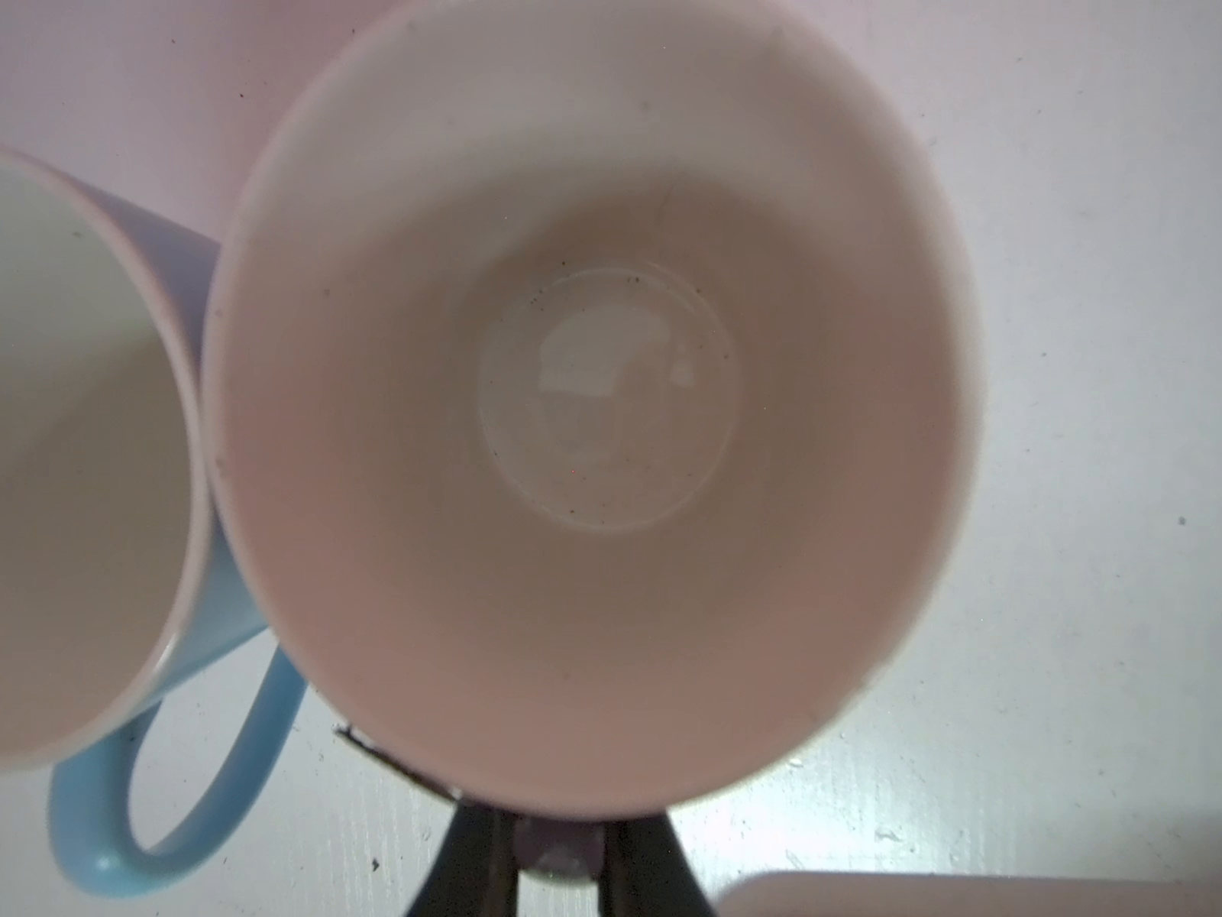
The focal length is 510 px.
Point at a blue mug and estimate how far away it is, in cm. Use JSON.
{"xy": [33, 587], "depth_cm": 9.4}
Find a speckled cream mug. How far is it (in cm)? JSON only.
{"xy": [593, 387], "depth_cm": 14.2}
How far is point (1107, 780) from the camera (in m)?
0.150
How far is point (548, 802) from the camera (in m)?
0.062
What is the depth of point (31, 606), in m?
0.092
